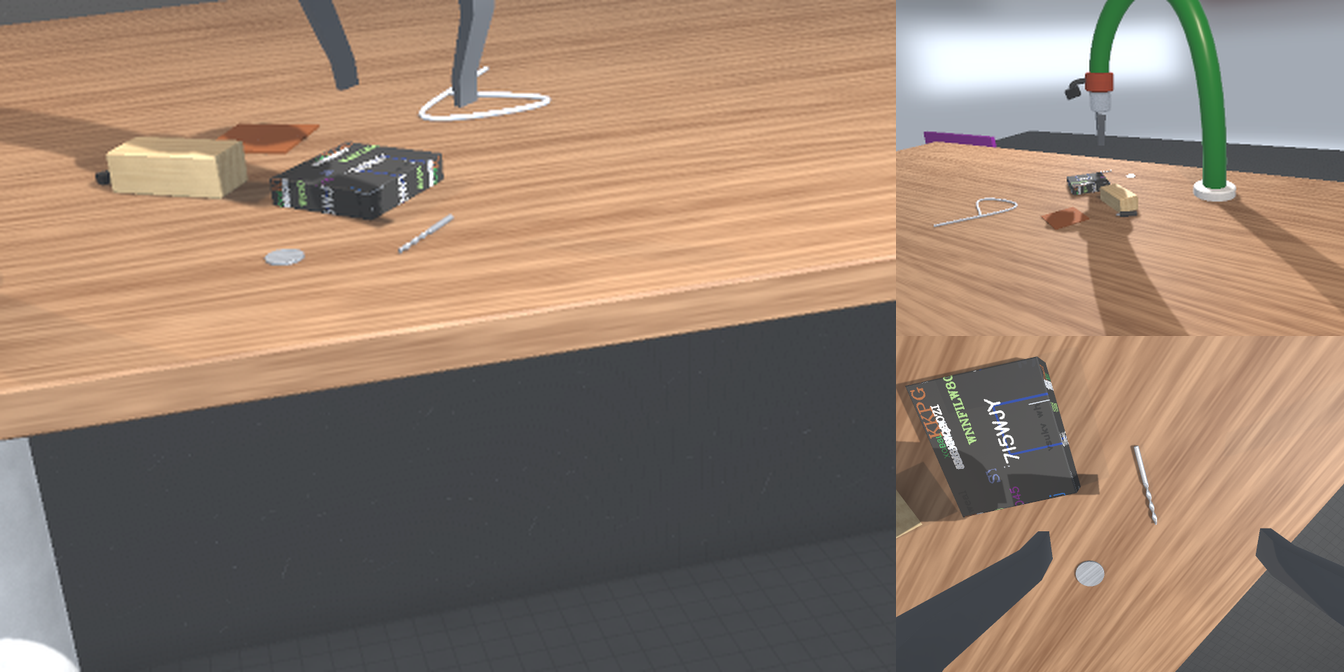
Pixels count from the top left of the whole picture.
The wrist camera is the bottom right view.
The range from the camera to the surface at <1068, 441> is 20.5 cm.
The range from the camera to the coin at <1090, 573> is 23.7 cm.
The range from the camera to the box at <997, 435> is 18.5 cm.
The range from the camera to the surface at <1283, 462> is 20.7 cm.
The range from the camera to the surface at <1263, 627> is 140.7 cm.
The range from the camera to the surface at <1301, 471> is 20.9 cm.
